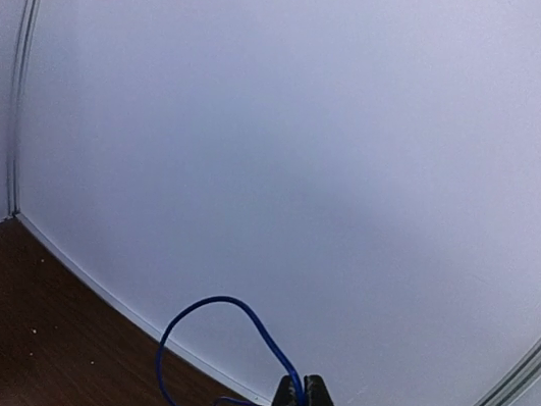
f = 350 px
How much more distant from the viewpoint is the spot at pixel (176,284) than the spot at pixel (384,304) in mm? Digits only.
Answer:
146
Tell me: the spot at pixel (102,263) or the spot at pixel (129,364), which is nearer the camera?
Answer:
spot at pixel (129,364)
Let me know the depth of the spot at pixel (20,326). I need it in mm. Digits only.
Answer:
533
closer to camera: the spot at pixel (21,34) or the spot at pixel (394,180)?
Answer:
spot at pixel (394,180)
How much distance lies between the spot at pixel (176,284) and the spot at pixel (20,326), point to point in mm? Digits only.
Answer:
346
